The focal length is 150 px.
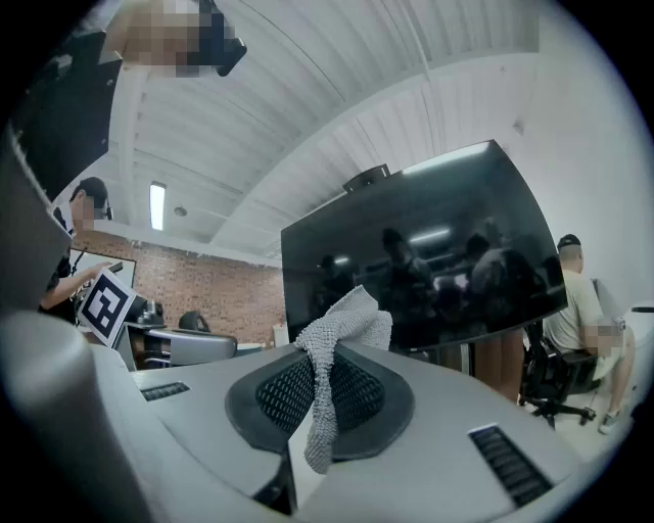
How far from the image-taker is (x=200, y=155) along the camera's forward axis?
4.603ft

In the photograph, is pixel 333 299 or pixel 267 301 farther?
pixel 267 301

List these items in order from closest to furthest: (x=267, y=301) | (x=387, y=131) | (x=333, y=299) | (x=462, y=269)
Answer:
(x=462, y=269), (x=333, y=299), (x=387, y=131), (x=267, y=301)

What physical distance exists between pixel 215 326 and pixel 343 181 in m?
3.943

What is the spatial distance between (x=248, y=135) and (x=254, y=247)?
2958 millimetres

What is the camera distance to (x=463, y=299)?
467 mm

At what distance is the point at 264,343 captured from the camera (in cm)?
363.5

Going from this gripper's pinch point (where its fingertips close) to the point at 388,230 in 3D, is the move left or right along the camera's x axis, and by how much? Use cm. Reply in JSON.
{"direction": "right", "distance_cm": 29.8}

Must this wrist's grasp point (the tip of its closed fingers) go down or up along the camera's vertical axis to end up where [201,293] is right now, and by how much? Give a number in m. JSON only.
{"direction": "down", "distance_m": 0.726}

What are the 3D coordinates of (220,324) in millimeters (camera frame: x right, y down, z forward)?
(-2385, 1499, 2932)

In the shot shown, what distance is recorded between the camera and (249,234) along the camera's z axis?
3294mm

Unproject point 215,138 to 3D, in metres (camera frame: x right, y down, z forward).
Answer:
(-1.274, -1.387, 1.273)

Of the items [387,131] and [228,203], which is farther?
[228,203]

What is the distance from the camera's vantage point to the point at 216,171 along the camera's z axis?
1.700 meters

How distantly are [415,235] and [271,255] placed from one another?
13.664ft

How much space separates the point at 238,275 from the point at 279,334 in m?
1.920

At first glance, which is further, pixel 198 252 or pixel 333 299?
pixel 198 252

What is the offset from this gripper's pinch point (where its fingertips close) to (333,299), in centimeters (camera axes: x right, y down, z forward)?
(4.9, 16.4, 67.8)

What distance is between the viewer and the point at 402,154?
1.860 metres

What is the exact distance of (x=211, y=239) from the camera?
3062mm

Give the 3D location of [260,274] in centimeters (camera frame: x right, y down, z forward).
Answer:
(-184.6, 45.1, 413.2)

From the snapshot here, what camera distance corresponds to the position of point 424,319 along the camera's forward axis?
53.9cm

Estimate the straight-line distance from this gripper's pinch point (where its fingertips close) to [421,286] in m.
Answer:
0.613

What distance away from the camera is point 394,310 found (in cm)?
61.4

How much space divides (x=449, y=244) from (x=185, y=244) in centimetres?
421.6

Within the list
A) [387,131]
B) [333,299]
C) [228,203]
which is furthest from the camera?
[228,203]

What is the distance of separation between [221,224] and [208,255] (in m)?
0.963
